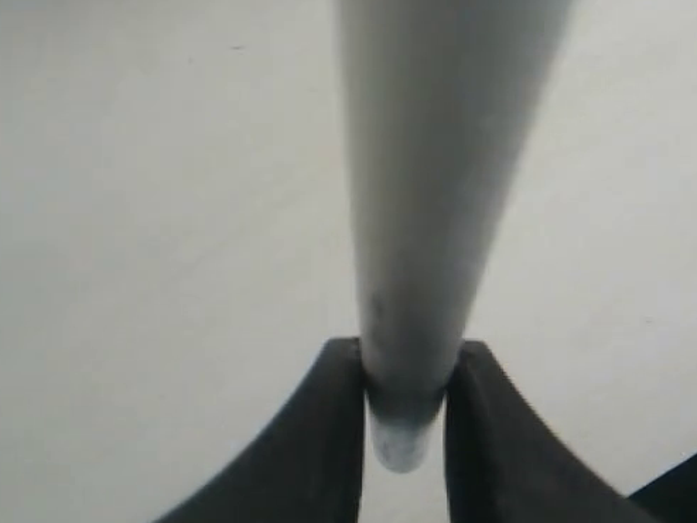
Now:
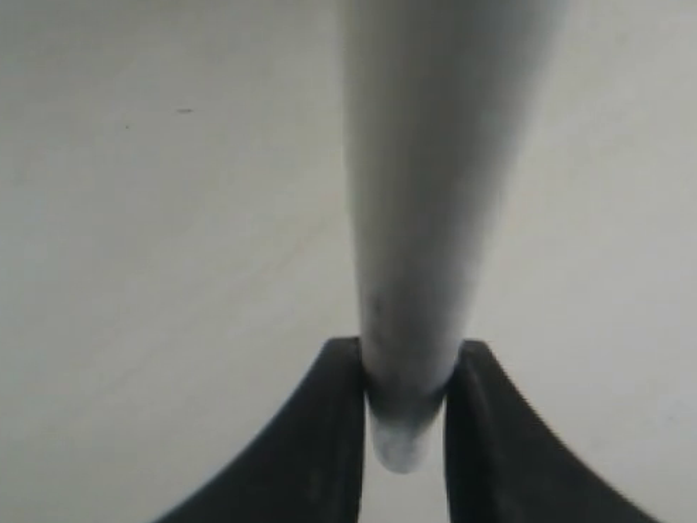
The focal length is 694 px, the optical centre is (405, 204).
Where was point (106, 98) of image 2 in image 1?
[182, 35]
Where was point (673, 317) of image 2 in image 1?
[651, 231]
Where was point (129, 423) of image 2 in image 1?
[194, 309]
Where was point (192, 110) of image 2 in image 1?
[250, 46]
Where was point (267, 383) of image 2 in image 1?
[308, 279]
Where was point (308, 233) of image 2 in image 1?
[343, 152]
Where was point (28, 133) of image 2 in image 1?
[119, 63]
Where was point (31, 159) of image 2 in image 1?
[121, 84]
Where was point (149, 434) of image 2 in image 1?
[210, 319]
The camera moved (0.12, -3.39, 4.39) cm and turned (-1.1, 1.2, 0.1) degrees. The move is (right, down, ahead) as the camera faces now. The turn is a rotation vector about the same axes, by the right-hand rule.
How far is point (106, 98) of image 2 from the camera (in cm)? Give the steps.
In image 1: (182, 35)
Lens distortion: small
With the camera's turn undone = (182, 35) rotated by (1.1, -1.2, -0.1) degrees = (164, 20)
Disparity in y = 20 − 98 = -78 px
Pixels from centre = 20 − 204 = -184 px
Depth = (focal length × move down − pixels from centre × move ahead) ÷ disparity = (694 × (-3.39) − (-184) × 4.39) ÷ (-78) = (-2352.66 − (-807.76)) ÷ (-78) = -1544.9 ÷ (-78) = 19.8 cm
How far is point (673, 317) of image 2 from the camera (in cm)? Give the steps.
In image 1: (651, 231)
Lens distortion: small
With the camera's turn undone = (651, 231) rotated by (1.1, -1.2, -0.1) degrees = (635, 217)
Disparity in y = 217 − 317 = -100 px
Pixels from centre = 217 − 204 = 13 px
Depth = (focal length × move down − pixels from centre × move ahead) ÷ disparity = (694 × (-3.39) − 13 × 4.39) ÷ (-100) = (-2352.66 − 57.07) ÷ (-100) = -2409.73 ÷ (-100) = 24.1 cm
